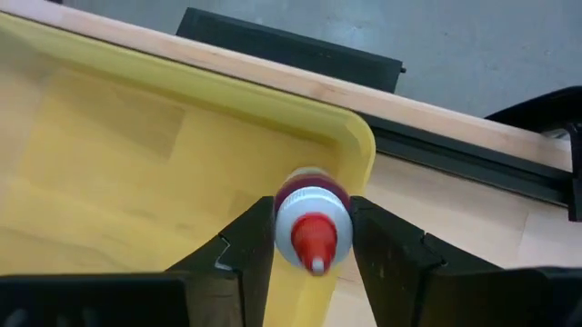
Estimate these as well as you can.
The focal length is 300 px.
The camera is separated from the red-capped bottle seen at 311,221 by 4 inches.
